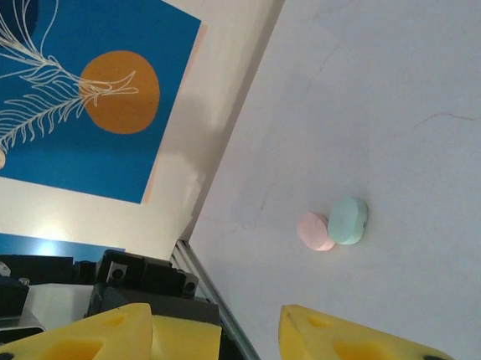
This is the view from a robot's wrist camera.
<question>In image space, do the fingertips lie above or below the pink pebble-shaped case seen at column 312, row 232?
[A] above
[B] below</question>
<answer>[B] below</answer>
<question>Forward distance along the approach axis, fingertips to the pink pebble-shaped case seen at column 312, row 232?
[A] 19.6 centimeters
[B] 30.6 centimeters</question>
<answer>[B] 30.6 centimeters</answer>
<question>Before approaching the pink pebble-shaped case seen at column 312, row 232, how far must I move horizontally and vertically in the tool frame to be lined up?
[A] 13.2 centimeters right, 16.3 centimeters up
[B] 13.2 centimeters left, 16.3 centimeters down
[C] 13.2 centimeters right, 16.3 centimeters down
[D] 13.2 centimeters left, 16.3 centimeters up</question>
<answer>[C] 13.2 centimeters right, 16.3 centimeters down</answer>
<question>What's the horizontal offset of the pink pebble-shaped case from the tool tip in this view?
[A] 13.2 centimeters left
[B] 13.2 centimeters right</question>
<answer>[B] 13.2 centimeters right</answer>
